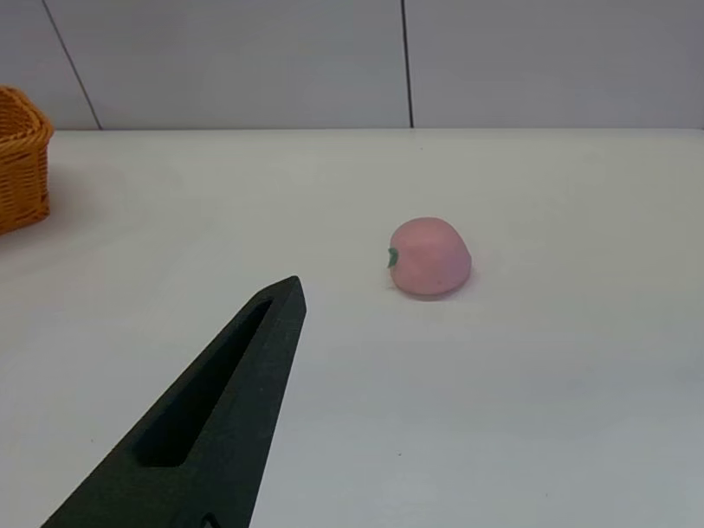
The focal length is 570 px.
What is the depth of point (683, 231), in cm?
49.3
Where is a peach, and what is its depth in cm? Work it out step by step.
Location: (429, 257)
Endpoints: (430, 217), (430, 299)
Size in the image = 299 - 217 = 82 px
Real size ~ 6.4 cm
Distance = focal length * real size / size in the image = 570 * 6.4 / 82 = 44.5 cm
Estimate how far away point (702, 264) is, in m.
0.455
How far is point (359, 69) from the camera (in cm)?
62.9
